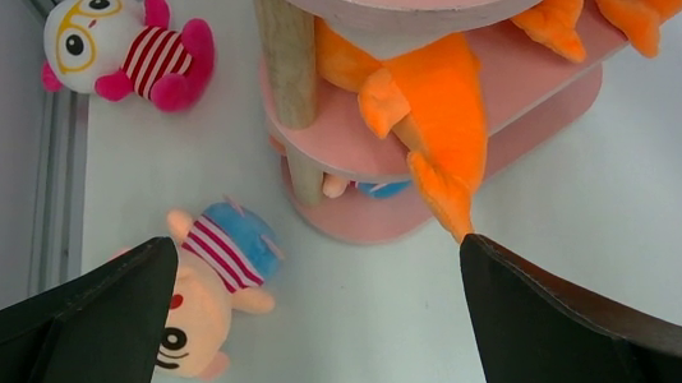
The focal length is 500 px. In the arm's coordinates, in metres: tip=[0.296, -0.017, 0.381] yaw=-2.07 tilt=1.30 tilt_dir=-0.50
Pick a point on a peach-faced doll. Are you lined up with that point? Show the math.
Peach-faced doll: pixel (199, 299)
Spot straight below the gripper: (331, 362)
Offset right in the picture ≈ -0.109 m
Offset up in the picture ≈ 0.042 m
Picture right, in the arm's axes = (cos(yaw), sin(yaw)) = (cos(-2.07), sin(-2.07)) = (-0.479, -0.878)
Picture up, in the arm's axes = (-sin(yaw), cos(yaw)) = (0.878, -0.479)
Move = offset right × picture right + offset up × picture up = -0.109 × (-0.479, -0.878) + 0.042 × (0.878, -0.479) = (0.089, 0.076) m
Goal = tip + move = (0.296, -0.017) + (0.089, 0.076) = (0.385, 0.059) m
Length of the move = √(0.089² + 0.076²) = 0.117 m
Lined up (within 0.02 m)? 0.117 ≥ 0.02, so no
